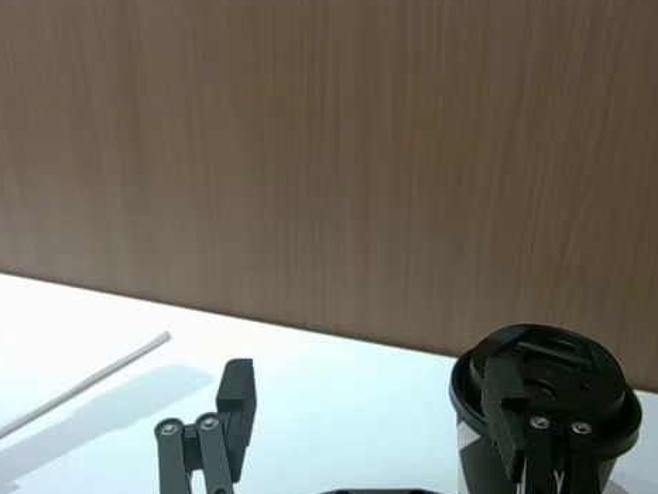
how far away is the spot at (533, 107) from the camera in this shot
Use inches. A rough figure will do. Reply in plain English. Seen from the camera, the spot at (533, 107) lies at a depth of 15 in.
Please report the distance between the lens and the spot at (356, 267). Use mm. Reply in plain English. In this image, the depth of the spot at (356, 267) is roughly 473 mm.
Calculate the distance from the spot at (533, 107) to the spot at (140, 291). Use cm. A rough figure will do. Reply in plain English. Between the spot at (533, 107) and the spot at (140, 291), the distance is 40 cm.
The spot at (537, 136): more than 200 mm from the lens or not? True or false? True
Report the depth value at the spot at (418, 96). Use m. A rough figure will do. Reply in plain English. The camera is separated from the spot at (418, 96) by 0.40 m.
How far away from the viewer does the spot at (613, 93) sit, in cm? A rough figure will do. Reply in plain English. Seen from the camera, the spot at (613, 93) lies at a depth of 36 cm.
